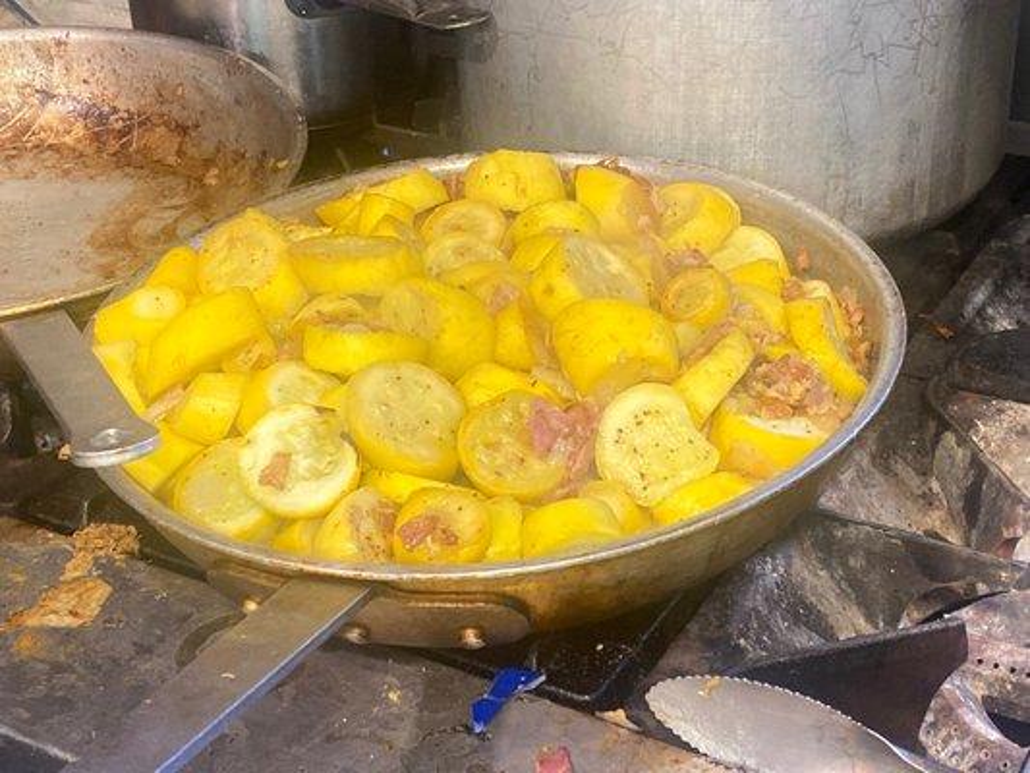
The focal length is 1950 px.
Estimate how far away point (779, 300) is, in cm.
93.7
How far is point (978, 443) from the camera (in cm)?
102.6
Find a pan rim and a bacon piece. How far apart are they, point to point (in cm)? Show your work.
Pan rim: pixel (625, 543), depth: about 77.9 cm
Bacon piece: pixel (565, 437), depth: about 85.9 cm
Difference in the image plane: about 4.6 cm
Depth difference = 85.9 - 77.9 = 8.0 cm
Straight-line distance = sqrt(difference in the image plane^2 + depth difference^2) = sqrt(4.6^2 + 8.0^2) = 9.2 cm
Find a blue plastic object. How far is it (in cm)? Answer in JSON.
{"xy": [503, 694], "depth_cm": 82.9}
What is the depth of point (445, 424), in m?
0.863
